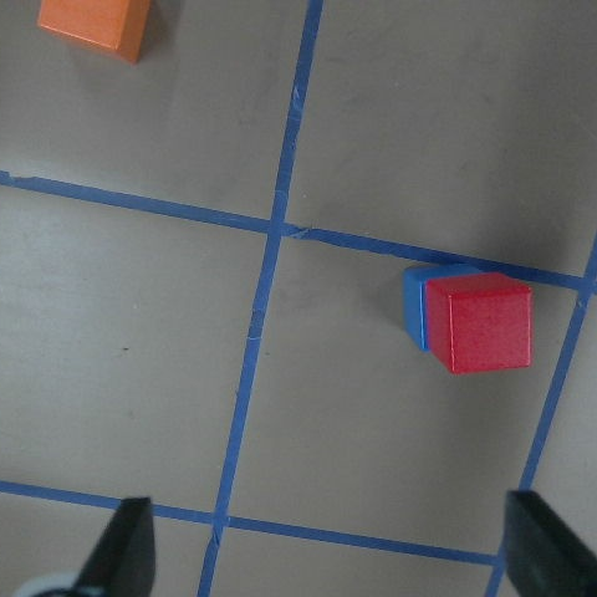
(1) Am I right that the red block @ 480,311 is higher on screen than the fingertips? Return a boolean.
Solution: True
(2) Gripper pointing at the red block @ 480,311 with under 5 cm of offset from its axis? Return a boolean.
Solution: False
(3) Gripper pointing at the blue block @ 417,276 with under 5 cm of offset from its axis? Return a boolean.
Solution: False
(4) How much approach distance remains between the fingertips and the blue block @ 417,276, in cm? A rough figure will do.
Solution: About 25 cm
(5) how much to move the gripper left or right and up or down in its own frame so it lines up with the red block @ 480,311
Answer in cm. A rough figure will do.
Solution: Right 10 cm, up 3 cm
